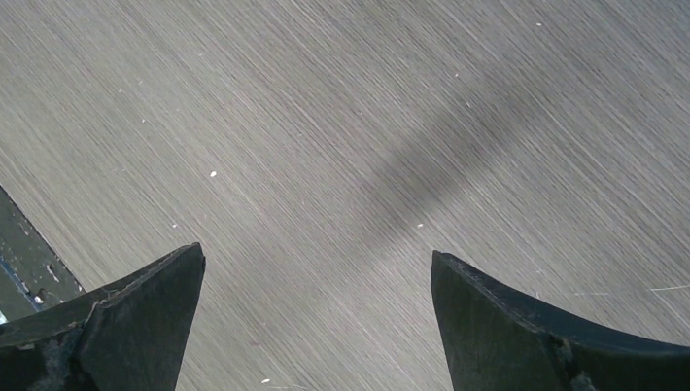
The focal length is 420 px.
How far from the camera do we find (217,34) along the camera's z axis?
1.092 ft

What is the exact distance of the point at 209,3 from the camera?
0.331 meters

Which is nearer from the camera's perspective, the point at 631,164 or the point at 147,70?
the point at 631,164

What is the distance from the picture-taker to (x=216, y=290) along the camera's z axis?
1.191 feet

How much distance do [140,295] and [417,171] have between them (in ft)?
0.783

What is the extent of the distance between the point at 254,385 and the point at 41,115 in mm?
323

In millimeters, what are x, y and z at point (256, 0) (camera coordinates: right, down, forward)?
(-68, -149, 322)

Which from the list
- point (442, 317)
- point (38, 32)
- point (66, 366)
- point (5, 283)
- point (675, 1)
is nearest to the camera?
point (66, 366)

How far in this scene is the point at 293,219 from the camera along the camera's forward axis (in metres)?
0.337

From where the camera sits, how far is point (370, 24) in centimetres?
30.5

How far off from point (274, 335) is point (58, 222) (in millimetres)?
243

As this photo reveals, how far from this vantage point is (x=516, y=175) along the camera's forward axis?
0.295 m

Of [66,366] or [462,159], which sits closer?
[66,366]

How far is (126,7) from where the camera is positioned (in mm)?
348

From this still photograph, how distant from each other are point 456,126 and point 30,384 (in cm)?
28.2

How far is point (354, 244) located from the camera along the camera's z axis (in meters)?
0.328

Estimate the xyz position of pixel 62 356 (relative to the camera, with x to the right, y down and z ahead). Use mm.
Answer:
(-48, 27, 68)

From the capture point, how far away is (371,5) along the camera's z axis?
11.93 inches

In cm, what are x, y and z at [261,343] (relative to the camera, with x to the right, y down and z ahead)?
(-7.3, 13.0, 35.9)

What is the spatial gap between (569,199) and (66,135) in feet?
1.398

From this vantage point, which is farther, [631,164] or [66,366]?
[631,164]

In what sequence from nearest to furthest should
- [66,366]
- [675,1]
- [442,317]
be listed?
[66,366] < [442,317] < [675,1]

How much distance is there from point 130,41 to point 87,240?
19.1 centimetres
